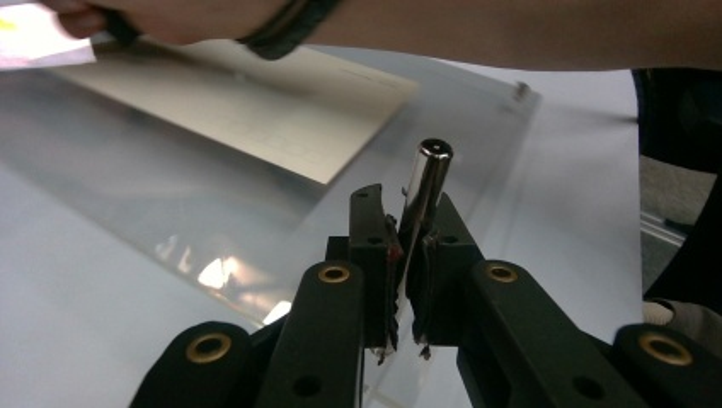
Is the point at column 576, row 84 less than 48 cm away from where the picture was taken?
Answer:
Yep
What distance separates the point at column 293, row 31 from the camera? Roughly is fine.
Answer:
The point at column 293, row 31 sits about 21 cm away.
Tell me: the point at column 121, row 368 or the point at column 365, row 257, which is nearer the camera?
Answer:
The closer one is the point at column 365, row 257.
